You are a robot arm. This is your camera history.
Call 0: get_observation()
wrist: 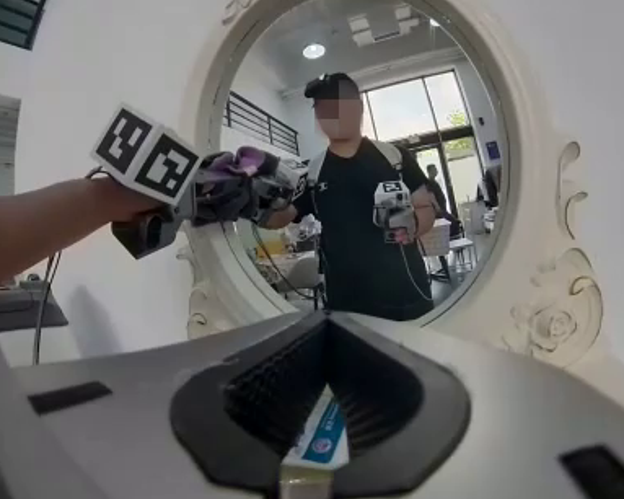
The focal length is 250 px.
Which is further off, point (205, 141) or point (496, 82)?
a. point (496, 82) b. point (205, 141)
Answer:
b
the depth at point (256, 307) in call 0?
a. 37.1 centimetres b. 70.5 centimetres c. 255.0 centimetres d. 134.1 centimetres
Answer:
a
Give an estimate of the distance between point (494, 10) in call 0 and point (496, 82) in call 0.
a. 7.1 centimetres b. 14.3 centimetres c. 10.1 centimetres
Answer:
c
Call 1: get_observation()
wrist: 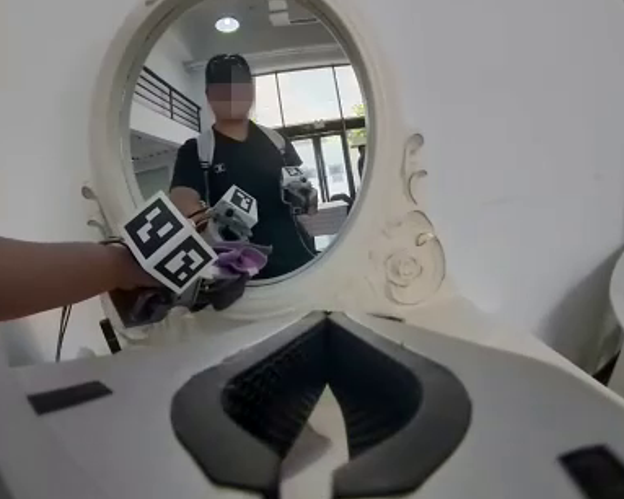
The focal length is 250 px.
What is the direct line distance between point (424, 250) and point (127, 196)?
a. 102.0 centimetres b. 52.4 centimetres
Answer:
b
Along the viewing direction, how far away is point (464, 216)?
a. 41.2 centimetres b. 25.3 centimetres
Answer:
a
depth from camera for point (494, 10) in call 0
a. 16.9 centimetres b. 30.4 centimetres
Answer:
a
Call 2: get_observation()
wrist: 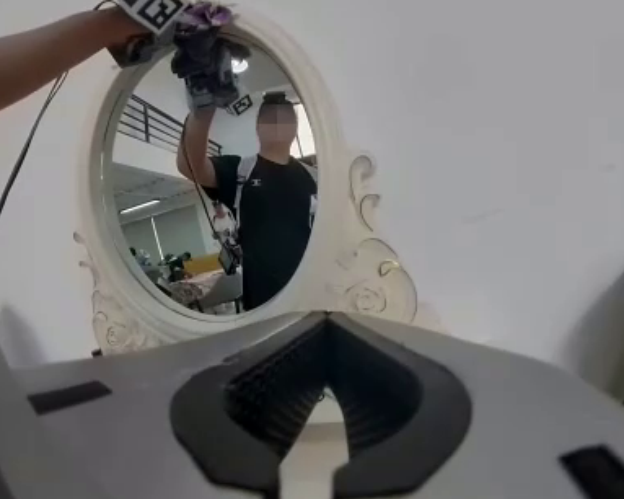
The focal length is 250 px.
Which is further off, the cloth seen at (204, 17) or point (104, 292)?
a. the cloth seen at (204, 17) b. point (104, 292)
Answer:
b
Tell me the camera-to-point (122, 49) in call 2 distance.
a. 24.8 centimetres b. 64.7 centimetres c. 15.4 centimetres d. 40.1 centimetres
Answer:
a
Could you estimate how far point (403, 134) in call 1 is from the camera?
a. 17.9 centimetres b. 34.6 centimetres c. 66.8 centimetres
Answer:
b
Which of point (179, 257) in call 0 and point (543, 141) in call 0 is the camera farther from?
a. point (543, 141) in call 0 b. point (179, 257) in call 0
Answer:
b
